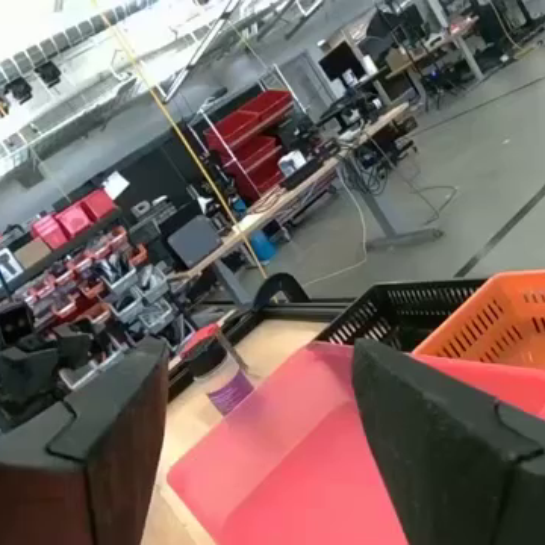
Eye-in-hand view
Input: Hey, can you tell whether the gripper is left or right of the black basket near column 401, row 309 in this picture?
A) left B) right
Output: A)
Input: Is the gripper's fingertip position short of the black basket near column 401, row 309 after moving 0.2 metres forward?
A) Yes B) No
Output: A)
